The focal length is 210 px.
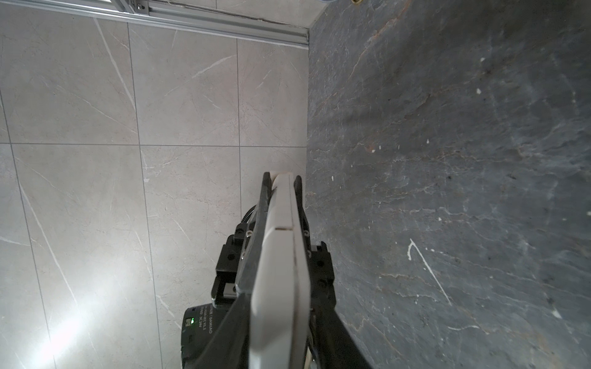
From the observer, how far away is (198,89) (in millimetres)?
546

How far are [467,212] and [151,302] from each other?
0.746 meters

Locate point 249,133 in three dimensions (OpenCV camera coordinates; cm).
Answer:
(-9.7, -13.9, 59.9)

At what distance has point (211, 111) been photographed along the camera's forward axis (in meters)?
0.562

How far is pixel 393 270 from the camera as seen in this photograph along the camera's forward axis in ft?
0.929

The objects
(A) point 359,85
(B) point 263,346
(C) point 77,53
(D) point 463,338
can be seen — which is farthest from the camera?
(C) point 77,53

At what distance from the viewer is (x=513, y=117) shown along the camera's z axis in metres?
0.161

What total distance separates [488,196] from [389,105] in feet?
0.501

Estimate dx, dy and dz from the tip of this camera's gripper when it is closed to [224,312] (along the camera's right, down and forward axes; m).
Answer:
(-0.057, 0.068, 0.110)

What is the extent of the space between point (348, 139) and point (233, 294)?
0.305m

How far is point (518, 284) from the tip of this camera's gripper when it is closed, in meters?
0.199

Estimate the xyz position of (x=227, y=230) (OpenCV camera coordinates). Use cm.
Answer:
(-16.9, 12.8, 62.4)

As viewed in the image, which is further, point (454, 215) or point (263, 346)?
point (454, 215)

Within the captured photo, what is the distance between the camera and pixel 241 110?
0.583 metres

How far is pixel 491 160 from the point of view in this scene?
6.88 inches

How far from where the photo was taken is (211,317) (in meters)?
0.203

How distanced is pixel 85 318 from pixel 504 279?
0.855 m

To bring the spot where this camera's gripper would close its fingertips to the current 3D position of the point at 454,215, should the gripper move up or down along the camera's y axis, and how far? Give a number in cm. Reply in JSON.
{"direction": "up", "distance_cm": 2.3}

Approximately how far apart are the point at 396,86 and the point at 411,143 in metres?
0.075

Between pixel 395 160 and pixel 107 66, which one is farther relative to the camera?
pixel 107 66

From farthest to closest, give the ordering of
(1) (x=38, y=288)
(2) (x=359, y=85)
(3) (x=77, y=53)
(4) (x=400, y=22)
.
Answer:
(1) (x=38, y=288), (3) (x=77, y=53), (2) (x=359, y=85), (4) (x=400, y=22)

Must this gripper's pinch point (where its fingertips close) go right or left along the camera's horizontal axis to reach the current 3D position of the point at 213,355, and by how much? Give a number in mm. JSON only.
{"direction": "left", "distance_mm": 19}

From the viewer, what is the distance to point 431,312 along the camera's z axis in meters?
0.231

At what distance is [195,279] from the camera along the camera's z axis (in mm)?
622

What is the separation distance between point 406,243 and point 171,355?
75.8 cm

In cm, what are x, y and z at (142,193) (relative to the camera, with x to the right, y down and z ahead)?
(-37.1, 2.0, 54.7)

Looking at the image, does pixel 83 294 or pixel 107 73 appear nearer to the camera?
pixel 107 73
